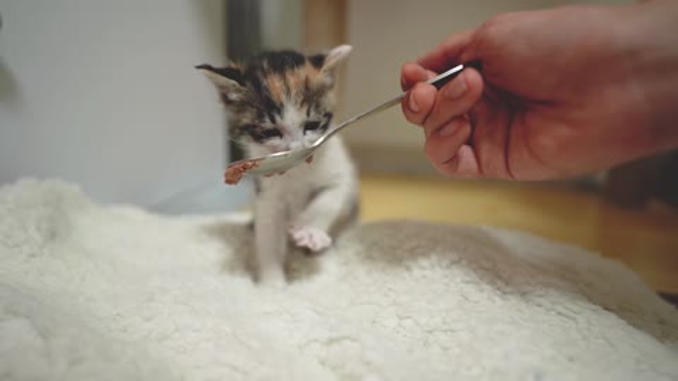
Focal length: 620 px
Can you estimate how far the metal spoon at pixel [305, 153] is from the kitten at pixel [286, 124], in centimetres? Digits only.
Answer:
2.1
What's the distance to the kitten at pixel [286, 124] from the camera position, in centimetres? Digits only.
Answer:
32.5
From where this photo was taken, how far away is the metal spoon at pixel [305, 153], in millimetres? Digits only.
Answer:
315
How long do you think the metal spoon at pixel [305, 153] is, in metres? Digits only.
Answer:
0.131
